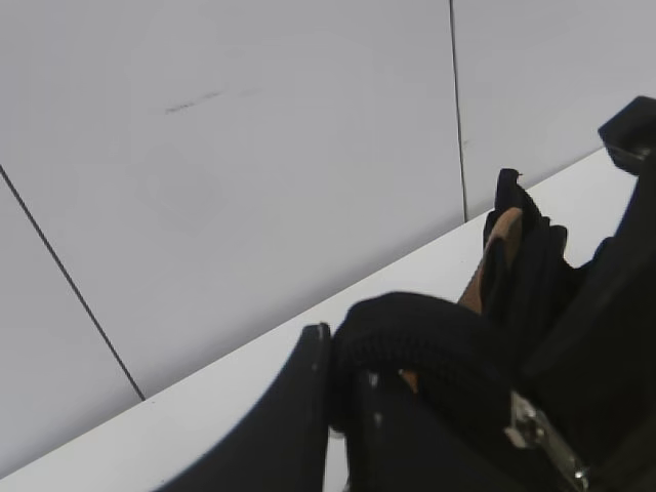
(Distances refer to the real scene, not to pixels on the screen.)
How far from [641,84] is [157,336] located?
0.675m

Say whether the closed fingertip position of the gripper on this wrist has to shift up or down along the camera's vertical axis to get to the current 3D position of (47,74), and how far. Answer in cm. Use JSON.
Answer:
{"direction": "up", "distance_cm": 13.8}

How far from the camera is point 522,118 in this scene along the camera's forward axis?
590mm

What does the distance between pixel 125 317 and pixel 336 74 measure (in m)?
0.285

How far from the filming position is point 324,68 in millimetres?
444

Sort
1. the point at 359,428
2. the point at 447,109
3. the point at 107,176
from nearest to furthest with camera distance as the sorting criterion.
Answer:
the point at 359,428 < the point at 107,176 < the point at 447,109

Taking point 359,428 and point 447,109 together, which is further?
point 447,109

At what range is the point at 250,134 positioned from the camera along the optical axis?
435mm

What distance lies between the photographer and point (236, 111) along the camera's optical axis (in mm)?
419

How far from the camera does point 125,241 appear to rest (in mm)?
417

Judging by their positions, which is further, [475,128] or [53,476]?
[475,128]

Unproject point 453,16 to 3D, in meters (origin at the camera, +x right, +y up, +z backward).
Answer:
(0.117, 0.205, -0.484)

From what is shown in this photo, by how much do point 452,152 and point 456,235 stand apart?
0.097 metres

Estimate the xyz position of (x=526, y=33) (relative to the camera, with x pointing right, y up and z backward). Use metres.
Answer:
(0.206, 0.210, -0.537)

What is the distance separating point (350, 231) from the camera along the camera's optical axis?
21.11 inches

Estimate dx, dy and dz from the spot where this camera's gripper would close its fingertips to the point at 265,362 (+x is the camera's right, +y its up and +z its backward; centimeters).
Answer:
(-6.3, -8.9, -35.0)

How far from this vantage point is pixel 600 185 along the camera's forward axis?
617mm

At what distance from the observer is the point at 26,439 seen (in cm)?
43.7

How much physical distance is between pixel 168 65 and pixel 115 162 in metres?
0.084

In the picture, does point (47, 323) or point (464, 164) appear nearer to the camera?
point (47, 323)

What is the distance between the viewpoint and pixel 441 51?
19.50 inches

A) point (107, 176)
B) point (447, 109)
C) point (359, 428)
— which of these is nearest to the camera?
point (359, 428)

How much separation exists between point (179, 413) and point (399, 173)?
0.316 meters

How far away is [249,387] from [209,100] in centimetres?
24.8

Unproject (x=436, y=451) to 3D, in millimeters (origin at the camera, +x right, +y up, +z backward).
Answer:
(15, -30, -70)

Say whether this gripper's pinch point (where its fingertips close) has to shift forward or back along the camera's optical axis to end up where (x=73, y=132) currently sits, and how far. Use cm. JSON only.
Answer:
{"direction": "forward", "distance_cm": 24.4}

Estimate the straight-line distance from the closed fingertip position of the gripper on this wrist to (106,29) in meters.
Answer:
0.325
